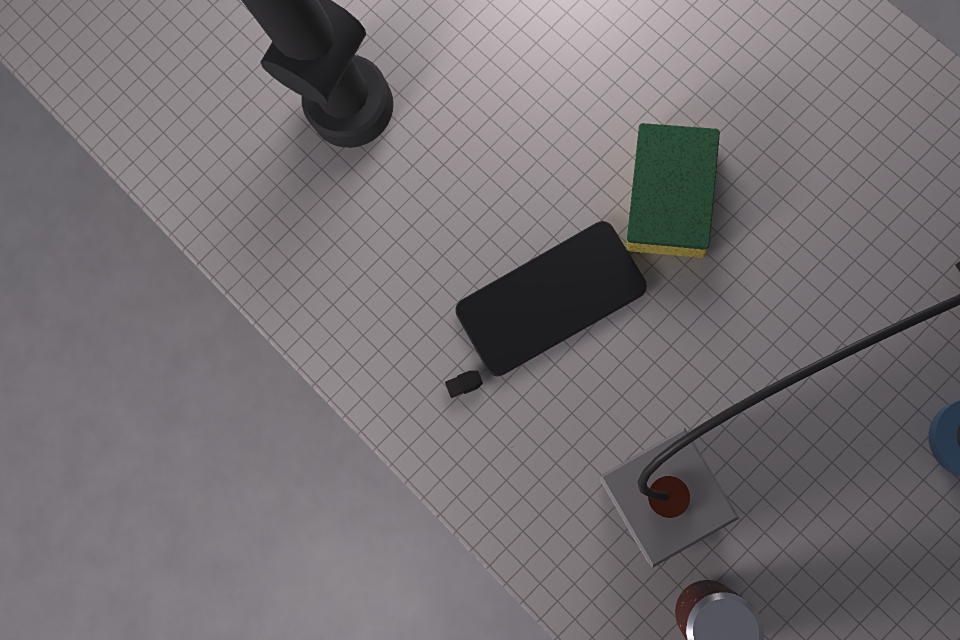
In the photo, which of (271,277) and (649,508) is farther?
(271,277)

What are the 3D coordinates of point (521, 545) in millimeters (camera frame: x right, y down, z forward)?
(35, 191, 867)

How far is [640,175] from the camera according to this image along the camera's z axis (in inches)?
34.42

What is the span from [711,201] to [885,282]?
16.4cm

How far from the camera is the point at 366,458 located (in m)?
1.77

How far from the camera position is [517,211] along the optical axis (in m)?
0.92

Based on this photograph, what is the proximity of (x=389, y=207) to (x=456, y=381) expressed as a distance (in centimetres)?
17.4

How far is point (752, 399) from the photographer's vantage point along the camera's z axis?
60.0 centimetres

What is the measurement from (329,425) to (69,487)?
19.09 inches

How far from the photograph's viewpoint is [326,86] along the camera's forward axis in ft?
2.68

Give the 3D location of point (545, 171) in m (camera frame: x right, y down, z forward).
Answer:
(0.059, -0.134, 0.923)

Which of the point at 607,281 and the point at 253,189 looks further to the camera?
the point at 253,189

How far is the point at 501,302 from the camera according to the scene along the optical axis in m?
0.90

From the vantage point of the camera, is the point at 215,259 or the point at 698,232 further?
the point at 215,259

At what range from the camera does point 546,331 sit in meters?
0.89

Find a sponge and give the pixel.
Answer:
(673, 190)

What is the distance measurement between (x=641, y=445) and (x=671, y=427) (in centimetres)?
3.0

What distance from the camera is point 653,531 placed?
71.1cm
